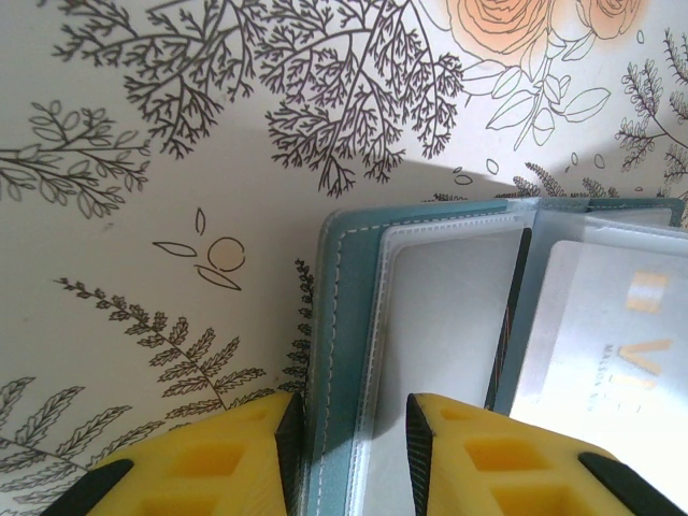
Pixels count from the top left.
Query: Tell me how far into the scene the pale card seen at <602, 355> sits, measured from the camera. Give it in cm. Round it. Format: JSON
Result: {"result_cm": 12}
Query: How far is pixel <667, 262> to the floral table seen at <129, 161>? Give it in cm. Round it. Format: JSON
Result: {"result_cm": 13}
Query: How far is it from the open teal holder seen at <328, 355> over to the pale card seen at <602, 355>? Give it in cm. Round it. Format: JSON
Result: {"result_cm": 8}
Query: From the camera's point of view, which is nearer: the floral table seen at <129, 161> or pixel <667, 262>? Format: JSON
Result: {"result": "floral table seen at <129, 161>"}
